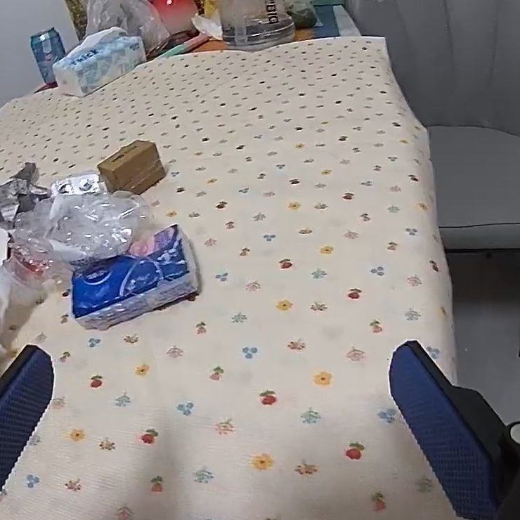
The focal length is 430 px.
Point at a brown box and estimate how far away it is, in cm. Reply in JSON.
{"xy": [134, 168], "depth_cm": 34.0}
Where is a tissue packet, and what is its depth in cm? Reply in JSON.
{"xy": [157, 273], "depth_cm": 23.5}
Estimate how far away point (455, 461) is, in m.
0.07
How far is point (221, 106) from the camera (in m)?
0.48
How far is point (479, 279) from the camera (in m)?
1.06
